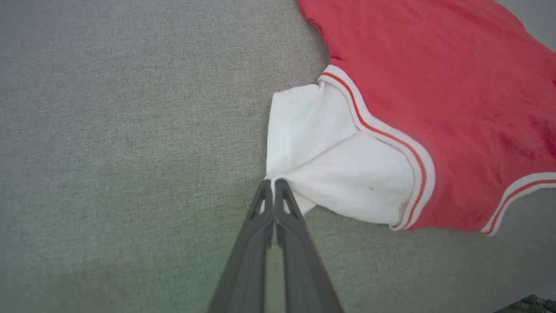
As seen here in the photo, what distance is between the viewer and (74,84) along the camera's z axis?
0.17 metres

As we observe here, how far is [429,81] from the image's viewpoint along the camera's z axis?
190mm

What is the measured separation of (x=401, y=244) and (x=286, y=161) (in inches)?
3.68

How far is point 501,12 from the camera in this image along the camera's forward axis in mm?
238

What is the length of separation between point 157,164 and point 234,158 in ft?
0.17

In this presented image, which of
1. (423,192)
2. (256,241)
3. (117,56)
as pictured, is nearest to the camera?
(256,241)

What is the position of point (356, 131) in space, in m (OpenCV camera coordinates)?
(0.056, -0.013, 0.152)

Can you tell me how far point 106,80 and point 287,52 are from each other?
6.03 inches

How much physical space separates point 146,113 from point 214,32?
9.7 cm

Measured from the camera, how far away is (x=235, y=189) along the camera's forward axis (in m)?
0.14

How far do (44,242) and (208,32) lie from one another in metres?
0.20

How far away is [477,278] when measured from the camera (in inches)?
5.34

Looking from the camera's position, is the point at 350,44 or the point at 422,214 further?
the point at 350,44

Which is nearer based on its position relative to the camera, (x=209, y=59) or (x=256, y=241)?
(x=256, y=241)

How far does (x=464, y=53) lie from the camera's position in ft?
0.68

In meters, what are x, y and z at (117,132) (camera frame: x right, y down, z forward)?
(-0.116, -0.013, 0.150)

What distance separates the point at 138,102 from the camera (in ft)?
0.52

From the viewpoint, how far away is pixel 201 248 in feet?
0.42

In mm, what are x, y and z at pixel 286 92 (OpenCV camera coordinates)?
(7, -43, 161)

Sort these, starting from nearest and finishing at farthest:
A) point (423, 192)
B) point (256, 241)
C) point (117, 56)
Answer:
point (256, 241), point (423, 192), point (117, 56)

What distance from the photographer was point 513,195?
148 mm

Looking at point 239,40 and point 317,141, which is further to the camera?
point 239,40

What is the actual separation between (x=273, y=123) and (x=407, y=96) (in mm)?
121
